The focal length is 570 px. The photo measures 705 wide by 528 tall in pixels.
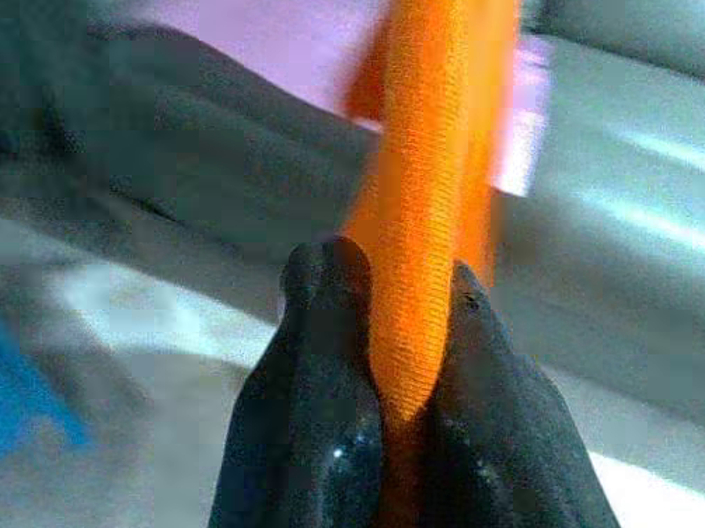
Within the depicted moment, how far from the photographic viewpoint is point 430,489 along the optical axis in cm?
6.1

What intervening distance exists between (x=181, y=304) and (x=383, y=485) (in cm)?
91.8

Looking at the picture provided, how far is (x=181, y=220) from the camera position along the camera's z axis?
962 mm

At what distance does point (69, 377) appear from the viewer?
832 mm

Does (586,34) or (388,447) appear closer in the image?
(388,447)

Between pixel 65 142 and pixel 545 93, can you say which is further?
pixel 65 142

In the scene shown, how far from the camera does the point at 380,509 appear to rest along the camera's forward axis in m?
0.06

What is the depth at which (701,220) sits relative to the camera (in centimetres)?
70.4

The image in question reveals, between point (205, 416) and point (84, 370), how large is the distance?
0.20m

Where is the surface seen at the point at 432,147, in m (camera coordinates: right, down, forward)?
(0.009, -0.013, 0.063)

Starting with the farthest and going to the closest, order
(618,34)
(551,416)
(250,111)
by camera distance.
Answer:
1. (618,34)
2. (250,111)
3. (551,416)

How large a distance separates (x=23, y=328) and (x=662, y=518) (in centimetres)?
100.1

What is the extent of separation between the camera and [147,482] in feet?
2.51

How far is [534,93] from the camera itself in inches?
30.93

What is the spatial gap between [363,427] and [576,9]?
102.8 centimetres

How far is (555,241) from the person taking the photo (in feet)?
2.33

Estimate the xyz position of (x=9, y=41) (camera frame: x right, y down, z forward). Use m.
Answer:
(-0.515, -0.334, 0.821)

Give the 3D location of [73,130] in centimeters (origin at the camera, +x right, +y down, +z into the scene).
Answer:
(-45.9, -21.9, 91.3)

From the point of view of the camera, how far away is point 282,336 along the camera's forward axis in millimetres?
68

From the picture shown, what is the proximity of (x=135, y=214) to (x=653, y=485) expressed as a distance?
0.97 meters

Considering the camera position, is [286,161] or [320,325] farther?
[286,161]

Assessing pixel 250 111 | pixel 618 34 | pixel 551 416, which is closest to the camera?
pixel 551 416

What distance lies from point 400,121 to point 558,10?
39.84 inches
